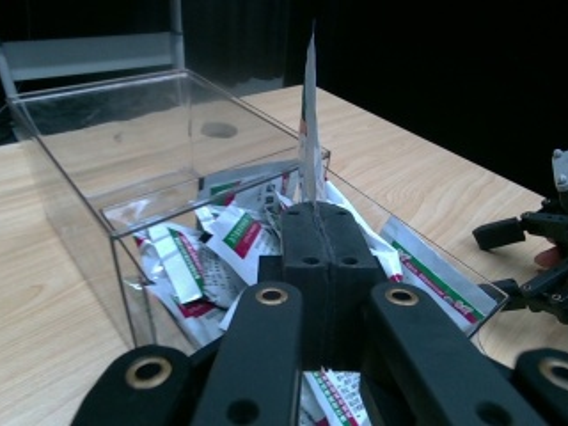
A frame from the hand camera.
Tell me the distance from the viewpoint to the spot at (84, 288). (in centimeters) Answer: 28.4 centimeters from the camera.
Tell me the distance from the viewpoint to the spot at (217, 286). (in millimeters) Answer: Depth: 194 millimeters.
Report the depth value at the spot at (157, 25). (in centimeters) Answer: Close to 175.0 centimeters.
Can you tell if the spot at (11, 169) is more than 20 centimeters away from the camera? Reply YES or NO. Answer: YES
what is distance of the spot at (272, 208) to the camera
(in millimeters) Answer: Approximately 278 millimeters.
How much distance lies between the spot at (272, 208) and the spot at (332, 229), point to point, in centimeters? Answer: Close to 18.1 centimeters.
